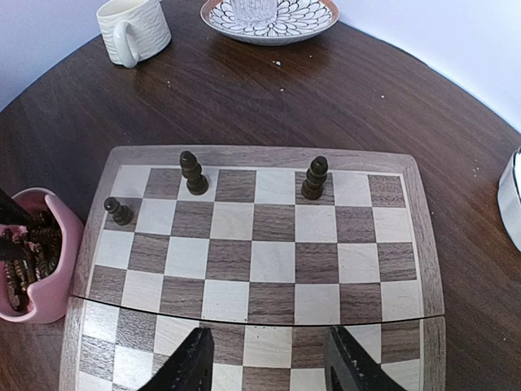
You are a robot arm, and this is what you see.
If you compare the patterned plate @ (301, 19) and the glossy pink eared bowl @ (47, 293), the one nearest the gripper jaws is the glossy pink eared bowl.
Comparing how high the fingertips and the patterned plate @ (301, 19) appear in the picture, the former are lower.
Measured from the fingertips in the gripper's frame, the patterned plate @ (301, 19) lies 55 mm right, 187 mm up and 390 mm forward.
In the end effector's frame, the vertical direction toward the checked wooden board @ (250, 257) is down.
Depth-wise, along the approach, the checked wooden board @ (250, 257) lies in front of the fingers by 92 mm.
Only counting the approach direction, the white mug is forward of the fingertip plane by 291 mm.
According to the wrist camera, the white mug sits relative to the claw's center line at 175 mm up.
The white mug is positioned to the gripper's left.
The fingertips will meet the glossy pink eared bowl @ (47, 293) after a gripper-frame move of 163 mm left, 42 mm down and 46 mm forward.
